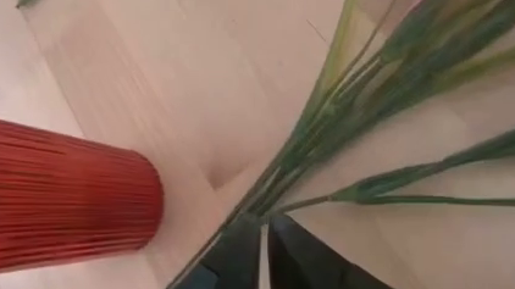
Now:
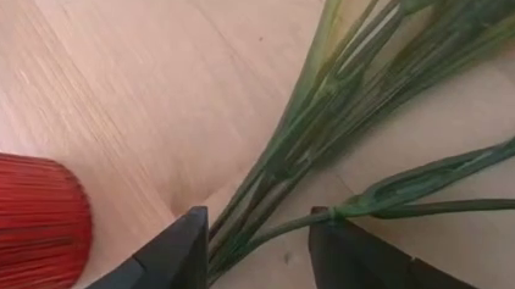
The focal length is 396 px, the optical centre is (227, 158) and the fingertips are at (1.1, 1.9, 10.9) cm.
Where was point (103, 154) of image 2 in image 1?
[162, 141]
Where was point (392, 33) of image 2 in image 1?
[374, 75]
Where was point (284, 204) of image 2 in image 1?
[295, 186]
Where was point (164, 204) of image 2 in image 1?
[204, 177]
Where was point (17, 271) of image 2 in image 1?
[112, 231]
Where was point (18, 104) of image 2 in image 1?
[99, 101]
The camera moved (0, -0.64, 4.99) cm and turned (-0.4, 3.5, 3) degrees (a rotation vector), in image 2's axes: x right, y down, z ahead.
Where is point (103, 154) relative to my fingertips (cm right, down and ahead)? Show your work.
In image 1: (162, 141)
Lens distortion: small
With the camera's turn undone = (162, 141) rotated by (0.4, -3.5, -3) degrees = (136, 142)
Shift in x = 136 - 103 = 33 px
Pixels from centre = 136 - 227 = -91 px
Depth = (focal length * move right - pixels from centre * move ahead) / shift = (396 * 0 - (-91) * 4.99) / 33 = (0 - (-454.09)) / 33 = 454.09 / 33 = 13.8 cm
Right of the camera = (x - centre x) * depth / focal length = (103 - 227) * 13.8 / 396 = -4.3 cm
Down from the camera = (y - centre y) * depth / focal length = (154 - 158) * 13.8 / 396 = -0.1 cm
From the fingertips = (right, down, depth) - fingertips = (-4.3, -0.1, 13.8) - (1.1, 1.9, 10.9) = (-5.4, -2.0, 2.9) cm
Between the fingers? no
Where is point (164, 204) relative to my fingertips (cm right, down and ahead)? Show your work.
In image 1: (204, 177)
Lens distortion: small
With the camera's turn undone = (204, 177) rotated by (0.4, -3.5, -3) degrees = (181, 176)
Shift in y = 176 - 204 = -28 px
Pixels from centre = 176 - 158 = 18 px
Depth = (focal length * move down - pixels from centre * move ahead) / shift = (396 * (-0.64) - 18 * 4.99) / (-28) = (-253.44 - 89.82) / (-28) = -343.26 / (-28) = 12.3 cm
Right of the camera = (x - centre x) * depth / focal length = (164 - 227) * 12.3 / 396 = -2.0 cm
Down from the camera = (y - centre y) * depth / focal length = (204 - 158) * 12.3 / 396 = 1.4 cm
From the fingertips = (right, down, depth) - fingertips = (-2.0, 1.4, 12.3) - (1.1, 1.9, 10.9) = (-3.1, -0.5, 1.4) cm
Between the fingers? maybe
